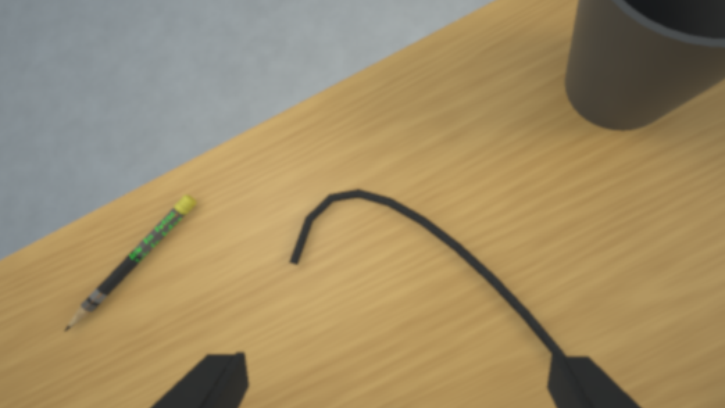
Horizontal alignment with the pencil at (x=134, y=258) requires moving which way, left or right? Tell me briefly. Left, judging by the image.
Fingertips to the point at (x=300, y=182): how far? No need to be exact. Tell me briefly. Estimated at 191 mm.
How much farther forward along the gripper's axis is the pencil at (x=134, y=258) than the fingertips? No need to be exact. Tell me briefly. The pencil at (x=134, y=258): 163 mm.
